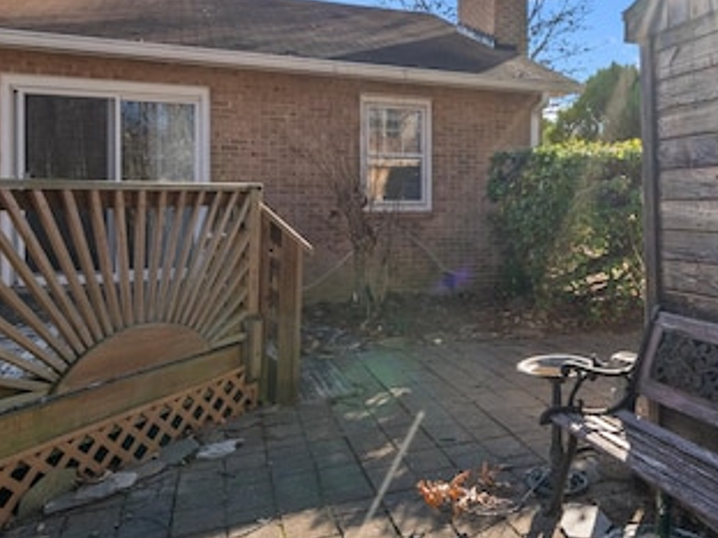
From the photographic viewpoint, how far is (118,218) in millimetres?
4235

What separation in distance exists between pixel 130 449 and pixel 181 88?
15.6 feet

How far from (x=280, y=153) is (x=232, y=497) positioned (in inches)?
204

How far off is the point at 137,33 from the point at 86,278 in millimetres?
4750

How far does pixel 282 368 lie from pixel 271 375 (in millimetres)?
113

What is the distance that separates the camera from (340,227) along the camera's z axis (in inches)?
336

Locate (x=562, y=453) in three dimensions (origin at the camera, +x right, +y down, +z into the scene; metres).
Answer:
(1.03, 0.92, 3.26)

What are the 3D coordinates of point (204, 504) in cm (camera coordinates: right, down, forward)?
(-74, 118, 376)

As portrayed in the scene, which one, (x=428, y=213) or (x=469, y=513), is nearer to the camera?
(x=469, y=513)

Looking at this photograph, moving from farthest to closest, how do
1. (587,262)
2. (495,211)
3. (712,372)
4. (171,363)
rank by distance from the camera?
(495,211)
(587,262)
(171,363)
(712,372)

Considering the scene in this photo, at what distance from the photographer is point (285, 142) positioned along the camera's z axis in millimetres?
8273

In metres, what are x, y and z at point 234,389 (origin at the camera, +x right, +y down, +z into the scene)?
(-0.83, 0.82, 5.09)

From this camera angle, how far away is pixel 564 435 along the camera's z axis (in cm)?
347

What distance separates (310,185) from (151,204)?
4047 millimetres

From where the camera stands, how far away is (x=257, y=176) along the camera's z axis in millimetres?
8250

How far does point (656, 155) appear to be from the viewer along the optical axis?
3.41 meters

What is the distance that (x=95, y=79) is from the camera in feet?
25.2

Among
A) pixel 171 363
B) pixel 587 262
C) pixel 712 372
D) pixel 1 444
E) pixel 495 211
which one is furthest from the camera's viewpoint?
pixel 495 211

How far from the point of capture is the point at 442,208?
888cm

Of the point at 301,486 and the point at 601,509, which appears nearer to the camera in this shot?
the point at 601,509

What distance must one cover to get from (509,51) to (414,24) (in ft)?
5.68

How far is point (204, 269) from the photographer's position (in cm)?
476

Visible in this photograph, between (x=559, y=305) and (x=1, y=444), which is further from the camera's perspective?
(x=559, y=305)
